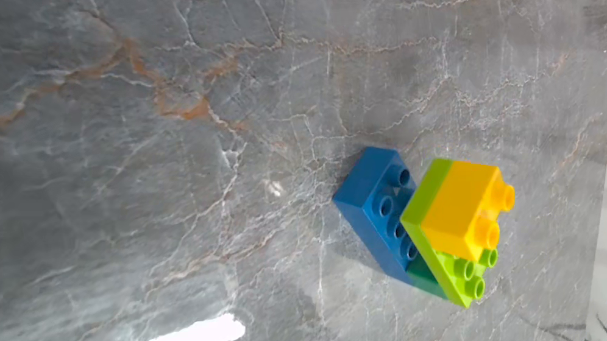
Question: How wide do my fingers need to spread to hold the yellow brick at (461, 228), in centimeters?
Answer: 2.3 centimeters.

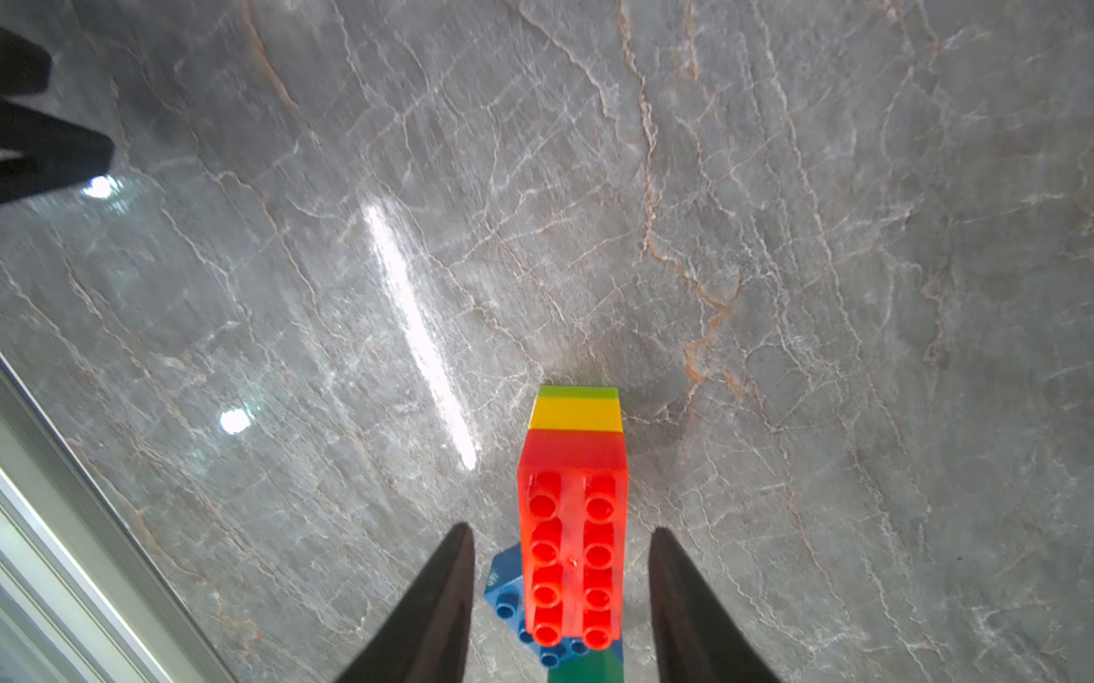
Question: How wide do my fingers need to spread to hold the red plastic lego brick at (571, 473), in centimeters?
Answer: 3.1 centimeters.

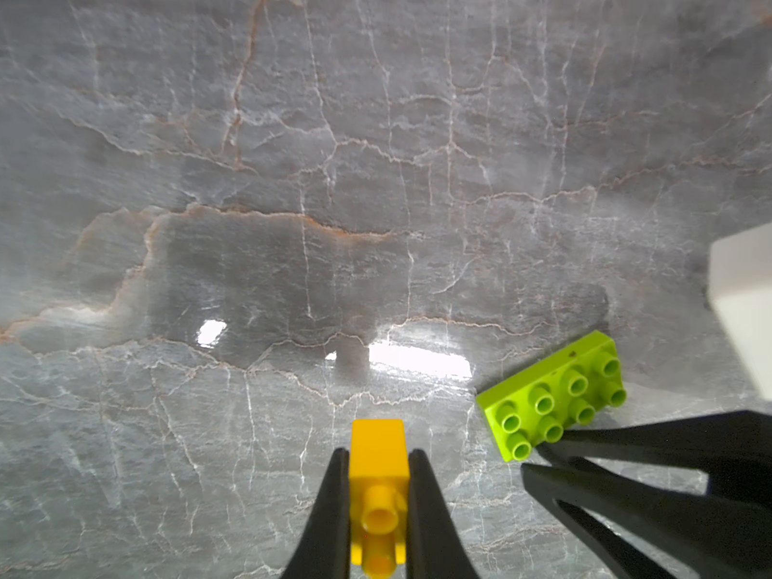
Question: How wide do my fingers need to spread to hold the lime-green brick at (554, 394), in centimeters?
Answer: 3.2 centimeters.

